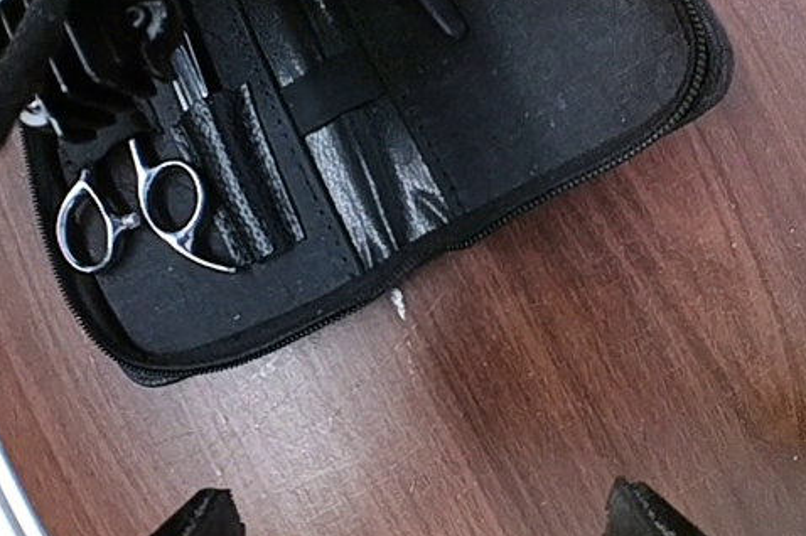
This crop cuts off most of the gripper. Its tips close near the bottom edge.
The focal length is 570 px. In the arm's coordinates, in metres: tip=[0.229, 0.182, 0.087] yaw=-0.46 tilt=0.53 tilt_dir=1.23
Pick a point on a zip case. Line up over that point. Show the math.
Zip case: at (373, 34)
Going straight down, the gripper lands at: (439, 419)
Gap right in the image ≈ -0.017 m
Gap up in the image ≈ 0.115 m
Image right, in the arm's axes = (cos(yaw), sin(yaw)) = (cos(-0.46), sin(-0.46)) = (0.896, -0.444)
Image up, in the arm's axes = (-sin(yaw), cos(yaw)) = (0.444, 0.896)
Move = gap right × image right + gap up × image up = -0.017 × (0.896, -0.444) + 0.115 × (0.444, 0.896) = (0.036, 0.111) m
Goal = tip + move = (0.229, 0.182) + (0.036, 0.111) = (0.265, 0.293) m
Distance to move = √(0.036² + 0.111²) = 0.117 m
Lined up before the move (within 0.02 m)? 0.117 ≥ 0.02, so no
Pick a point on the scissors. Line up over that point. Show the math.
Scissors: at (147, 176)
Going straight down, the gripper lands at: (439, 419)
Gap right in the image ≈ -0.091 m
Gap up in the image ≈ 0.076 m
Image right, in the arm's axes = (cos(yaw), sin(yaw)) = (cos(-0.46), sin(-0.46)) = (0.896, -0.444)
Image up, in the arm's axes = (-sin(yaw), cos(yaw)) = (0.444, 0.896)
Move = gap right × image right + gap up × image up = -0.091 × (0.896, -0.444) + 0.076 × (0.444, 0.896) = (-0.048, 0.109) m
Goal = tip + move = (0.229, 0.182) + (-0.048, 0.109) = (0.181, 0.291) m
Distance to move = √((-0.048)² + 0.109²) = 0.119 m
Lined up before the move (within 0.02 m)? 0.119 ≥ 0.02, so no
